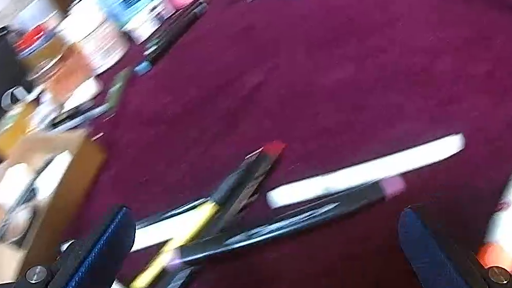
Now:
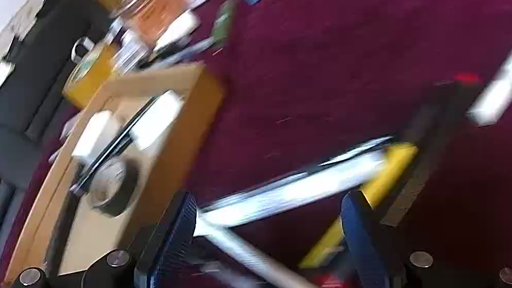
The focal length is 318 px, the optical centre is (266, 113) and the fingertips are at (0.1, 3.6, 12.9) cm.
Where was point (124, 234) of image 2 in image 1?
[23, 262]
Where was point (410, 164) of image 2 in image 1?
[209, 220]
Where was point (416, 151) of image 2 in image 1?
[217, 209]
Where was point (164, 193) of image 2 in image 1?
[54, 236]
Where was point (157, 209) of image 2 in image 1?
[47, 250]
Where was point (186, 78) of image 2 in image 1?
[74, 143]
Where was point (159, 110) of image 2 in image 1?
[54, 167]
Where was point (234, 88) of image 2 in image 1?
[112, 151]
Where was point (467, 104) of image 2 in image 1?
[265, 170]
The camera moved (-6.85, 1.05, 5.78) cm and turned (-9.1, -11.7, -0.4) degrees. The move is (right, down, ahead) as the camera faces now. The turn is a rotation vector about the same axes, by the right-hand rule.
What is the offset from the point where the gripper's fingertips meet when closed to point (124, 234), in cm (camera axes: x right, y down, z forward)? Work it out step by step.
In image 1: (23, 262)
Lens distortion: too large to triangulate
Estimated depth ≈ 18.5 cm
Right of the camera ≈ -9.5 cm
Down from the camera ≈ 8.0 cm
From the fingertips = (right, down, depth) - fingertips = (-9.5, 8.0, 18.5) - (0.1, 3.6, 12.9) = (-9.6, 4.4, 5.6) cm
If I closed now, would that point be between the fingertips? no
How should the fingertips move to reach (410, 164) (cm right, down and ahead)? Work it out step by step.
In image 1: (209, 220)
Lens distortion: too large to triangulate
Estimated depth ≈ 14.9 cm
Right of the camera ≈ 7.3 cm
Down from the camera ≈ 2.6 cm
From the fingertips = (right, down, depth) - fingertips = (7.3, 2.6, 14.9) - (0.1, 3.6, 12.9) = (7.2, -1.0, 2.0) cm
If I closed now, would that point be between the fingertips? no
